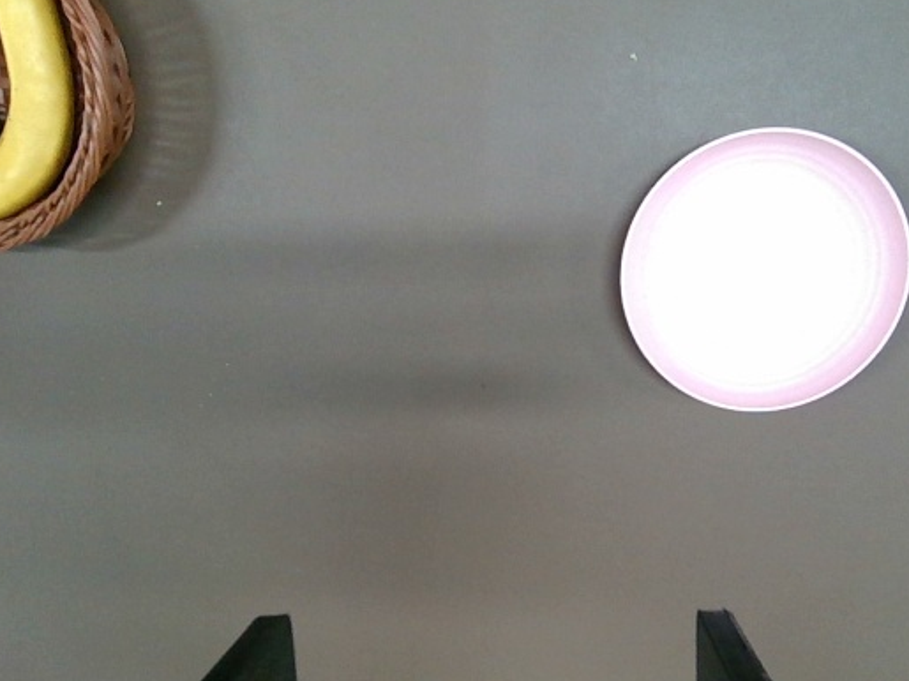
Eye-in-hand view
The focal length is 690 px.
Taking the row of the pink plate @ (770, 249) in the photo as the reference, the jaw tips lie below it.
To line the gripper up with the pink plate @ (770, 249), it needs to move 6.9 in to the right.
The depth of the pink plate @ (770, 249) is 18.8 in.
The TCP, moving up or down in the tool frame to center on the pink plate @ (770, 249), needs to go 4.4 in up.
